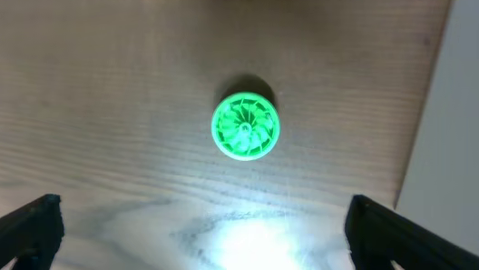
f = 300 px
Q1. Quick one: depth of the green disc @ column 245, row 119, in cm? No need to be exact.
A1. It's roughly 22 cm from the lens.

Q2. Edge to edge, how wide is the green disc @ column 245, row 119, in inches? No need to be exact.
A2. About 2 in.

